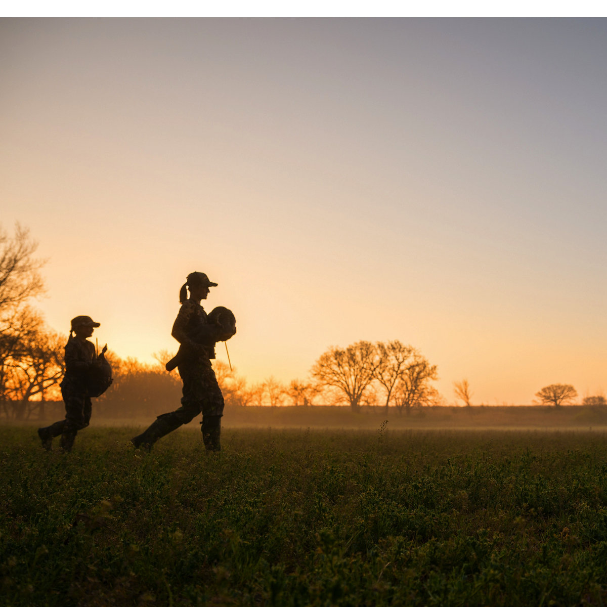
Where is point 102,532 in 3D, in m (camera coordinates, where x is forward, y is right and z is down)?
(3.37, -1.53, 1.75)

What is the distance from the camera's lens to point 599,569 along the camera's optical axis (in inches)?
105

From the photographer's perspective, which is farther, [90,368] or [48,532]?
[90,368]

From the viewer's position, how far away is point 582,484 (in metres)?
4.88

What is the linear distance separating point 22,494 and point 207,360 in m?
4.17

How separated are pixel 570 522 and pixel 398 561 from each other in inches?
80.0

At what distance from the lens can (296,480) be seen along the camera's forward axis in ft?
16.8

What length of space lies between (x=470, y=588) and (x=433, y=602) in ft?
0.88

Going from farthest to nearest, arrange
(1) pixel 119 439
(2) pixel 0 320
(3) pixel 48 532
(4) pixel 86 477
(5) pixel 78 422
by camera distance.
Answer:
1. (2) pixel 0 320
2. (1) pixel 119 439
3. (5) pixel 78 422
4. (4) pixel 86 477
5. (3) pixel 48 532

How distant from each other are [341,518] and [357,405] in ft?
200

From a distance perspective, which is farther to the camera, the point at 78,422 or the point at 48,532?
the point at 78,422

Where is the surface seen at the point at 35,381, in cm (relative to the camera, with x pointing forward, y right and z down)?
(4494, -2724, 795)

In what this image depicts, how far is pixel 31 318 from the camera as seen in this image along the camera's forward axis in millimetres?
32875

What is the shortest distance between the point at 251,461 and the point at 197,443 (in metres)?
3.60

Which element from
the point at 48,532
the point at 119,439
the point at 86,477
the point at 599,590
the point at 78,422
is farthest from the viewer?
the point at 119,439

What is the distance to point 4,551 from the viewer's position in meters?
2.87

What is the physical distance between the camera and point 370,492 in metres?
4.18

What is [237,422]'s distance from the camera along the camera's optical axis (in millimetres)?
53938

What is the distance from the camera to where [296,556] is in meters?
3.07

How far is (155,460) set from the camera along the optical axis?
19.8 feet

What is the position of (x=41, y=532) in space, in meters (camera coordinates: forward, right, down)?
(3.14, -1.86, 1.63)

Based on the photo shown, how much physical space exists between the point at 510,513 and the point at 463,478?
3.72 ft

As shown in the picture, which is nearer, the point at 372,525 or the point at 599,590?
the point at 599,590
